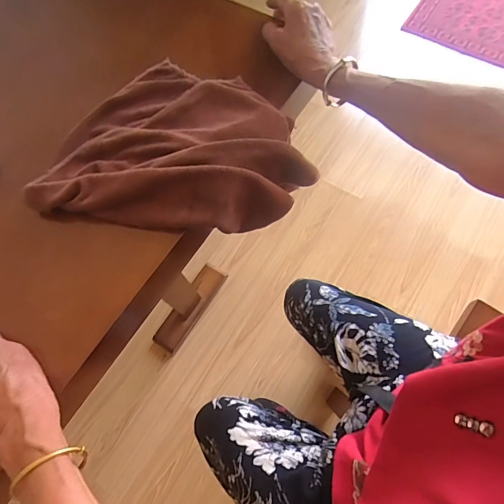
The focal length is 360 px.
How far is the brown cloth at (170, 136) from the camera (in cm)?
44.3
